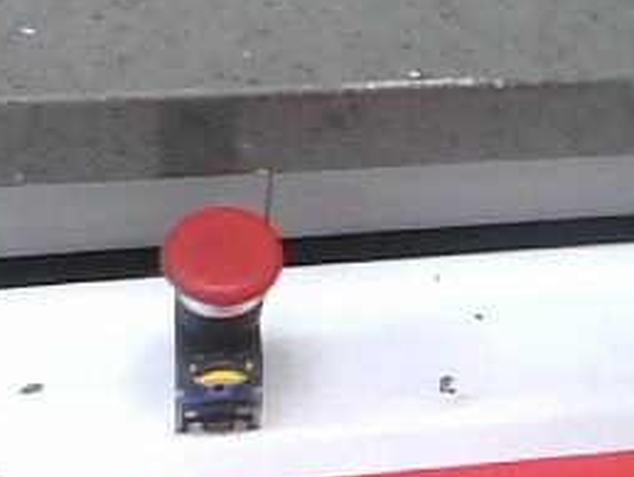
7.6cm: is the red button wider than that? No
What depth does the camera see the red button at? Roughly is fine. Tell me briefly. Roughly 38cm.
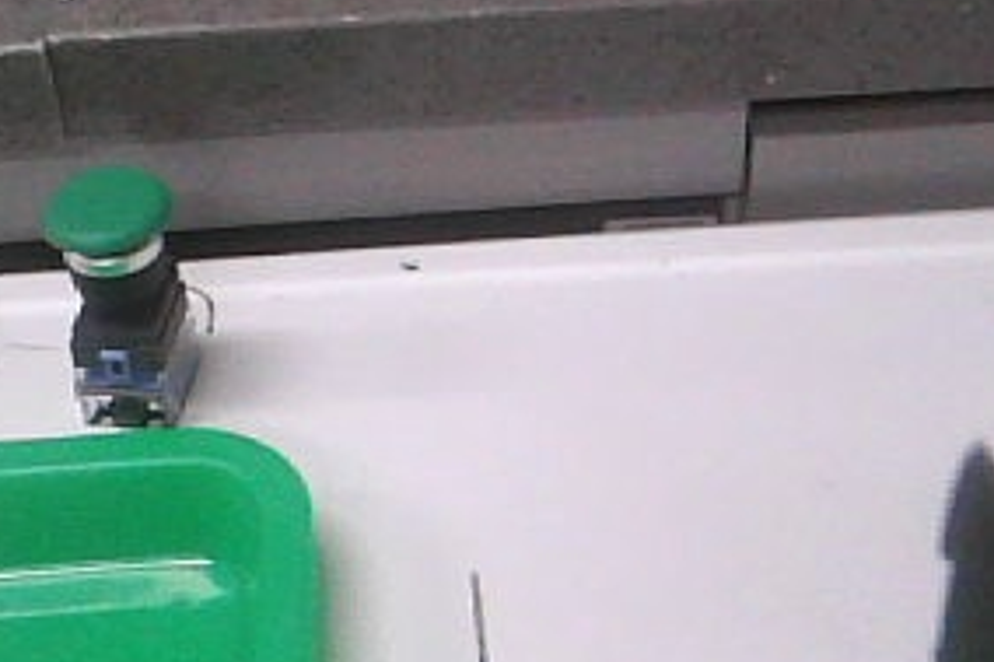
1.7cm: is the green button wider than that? Yes
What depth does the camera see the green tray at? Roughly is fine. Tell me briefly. Roughly 47cm.
